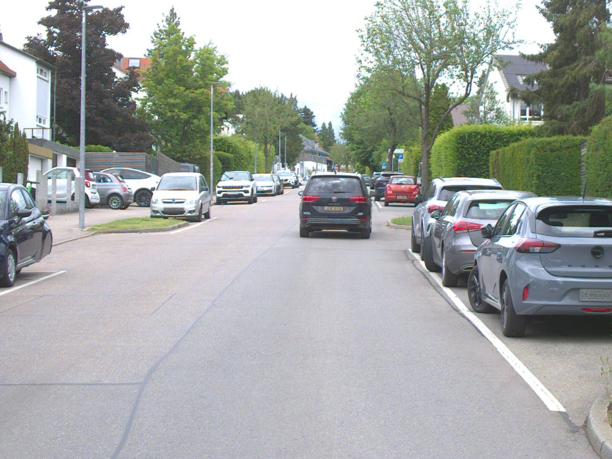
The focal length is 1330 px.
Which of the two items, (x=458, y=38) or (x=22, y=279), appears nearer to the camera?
(x=22, y=279)

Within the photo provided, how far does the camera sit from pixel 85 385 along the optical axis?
10.2 meters

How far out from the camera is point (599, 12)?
40068 mm

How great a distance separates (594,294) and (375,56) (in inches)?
1101

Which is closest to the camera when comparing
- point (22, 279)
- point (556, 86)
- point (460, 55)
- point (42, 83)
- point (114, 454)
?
point (114, 454)

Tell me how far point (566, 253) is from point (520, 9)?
1080 inches

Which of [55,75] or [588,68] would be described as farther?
[55,75]

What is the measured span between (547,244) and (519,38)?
2693 cm

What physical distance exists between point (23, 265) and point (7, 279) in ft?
2.77

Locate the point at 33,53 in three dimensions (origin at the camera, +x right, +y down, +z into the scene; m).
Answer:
(-14.42, -9.26, 70.46)

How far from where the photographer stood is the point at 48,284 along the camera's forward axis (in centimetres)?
1930

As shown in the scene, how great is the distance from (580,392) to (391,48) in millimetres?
31413

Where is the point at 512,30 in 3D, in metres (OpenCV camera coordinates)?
(6.13, -5.87, 39.31)

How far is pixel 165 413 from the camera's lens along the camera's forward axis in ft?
29.3

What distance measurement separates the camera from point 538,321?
1333 cm

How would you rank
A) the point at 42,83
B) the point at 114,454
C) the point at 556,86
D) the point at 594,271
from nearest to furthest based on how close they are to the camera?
the point at 114,454, the point at 594,271, the point at 556,86, the point at 42,83

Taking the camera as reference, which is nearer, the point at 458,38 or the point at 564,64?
the point at 458,38

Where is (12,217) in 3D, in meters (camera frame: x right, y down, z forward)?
(-4.30, -0.17, 19.52)

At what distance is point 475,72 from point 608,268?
25.0m

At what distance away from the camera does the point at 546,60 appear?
4334 cm

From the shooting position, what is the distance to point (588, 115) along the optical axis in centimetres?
4022

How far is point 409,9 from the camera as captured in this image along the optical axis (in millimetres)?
37882

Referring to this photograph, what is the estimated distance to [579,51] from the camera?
42630 millimetres
